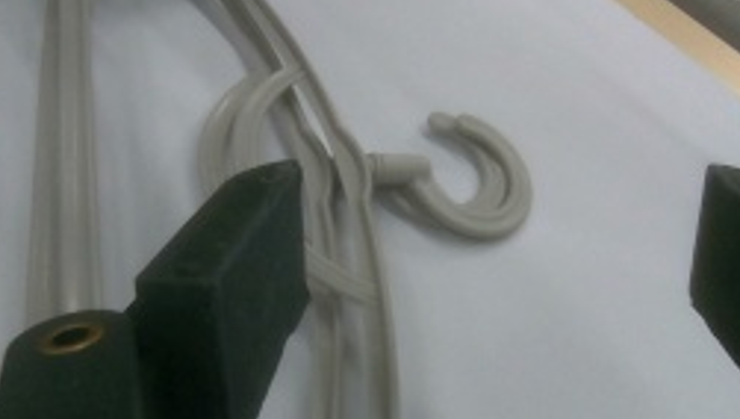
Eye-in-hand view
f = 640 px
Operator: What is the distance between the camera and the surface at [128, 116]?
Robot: The range from the camera to the surface at [128, 116] is 27.2cm.
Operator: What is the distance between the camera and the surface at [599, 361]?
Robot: The range from the camera to the surface at [599, 361] is 24.4cm.
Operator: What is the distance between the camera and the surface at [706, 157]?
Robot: The range from the camera to the surface at [706, 157] is 33.5cm.
